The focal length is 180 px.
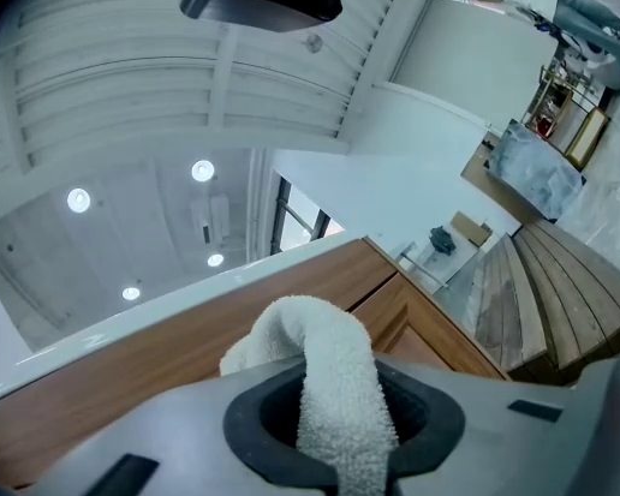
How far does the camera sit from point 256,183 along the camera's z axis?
5.19 m

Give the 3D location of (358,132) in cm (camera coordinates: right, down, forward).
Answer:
(74.4, -192.1, 268.9)

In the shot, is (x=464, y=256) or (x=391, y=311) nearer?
(x=391, y=311)

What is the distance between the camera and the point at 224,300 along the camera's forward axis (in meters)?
0.15

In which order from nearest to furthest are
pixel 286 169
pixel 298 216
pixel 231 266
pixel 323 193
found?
pixel 323 193, pixel 286 169, pixel 298 216, pixel 231 266

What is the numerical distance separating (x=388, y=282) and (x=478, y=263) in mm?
1928

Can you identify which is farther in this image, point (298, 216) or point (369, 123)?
point (298, 216)

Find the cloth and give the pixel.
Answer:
(335, 393)

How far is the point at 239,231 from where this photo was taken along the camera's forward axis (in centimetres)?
649.8

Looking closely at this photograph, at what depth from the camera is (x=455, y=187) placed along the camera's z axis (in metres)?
1.82

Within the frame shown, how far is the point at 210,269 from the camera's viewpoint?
22.292 ft

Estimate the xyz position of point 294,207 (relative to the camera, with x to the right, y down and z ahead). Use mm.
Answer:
(-439, -1170, 5215)

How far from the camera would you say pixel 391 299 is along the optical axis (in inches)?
7.65

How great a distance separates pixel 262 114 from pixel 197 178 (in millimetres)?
3222

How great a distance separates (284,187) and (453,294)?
5.10m

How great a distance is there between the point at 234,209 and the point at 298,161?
286.1 cm

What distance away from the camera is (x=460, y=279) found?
1478 mm

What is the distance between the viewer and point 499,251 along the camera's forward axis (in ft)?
3.94
